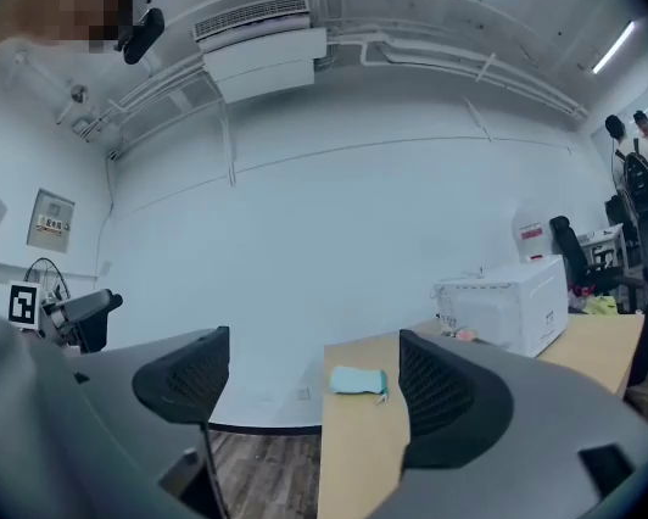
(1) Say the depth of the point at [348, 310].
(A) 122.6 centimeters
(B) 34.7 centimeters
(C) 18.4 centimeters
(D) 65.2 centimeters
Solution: (A) 122.6 centimeters
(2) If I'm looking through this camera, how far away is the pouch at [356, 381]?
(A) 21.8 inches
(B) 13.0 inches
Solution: (A) 21.8 inches
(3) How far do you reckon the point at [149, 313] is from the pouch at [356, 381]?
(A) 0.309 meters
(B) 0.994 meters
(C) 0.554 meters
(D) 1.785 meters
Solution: (D) 1.785 meters
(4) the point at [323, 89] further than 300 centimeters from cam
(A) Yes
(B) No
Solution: (B) No
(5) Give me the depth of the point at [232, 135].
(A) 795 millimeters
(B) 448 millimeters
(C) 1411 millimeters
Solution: (C) 1411 millimeters
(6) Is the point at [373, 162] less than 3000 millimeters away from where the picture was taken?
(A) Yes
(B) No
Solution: (A) Yes
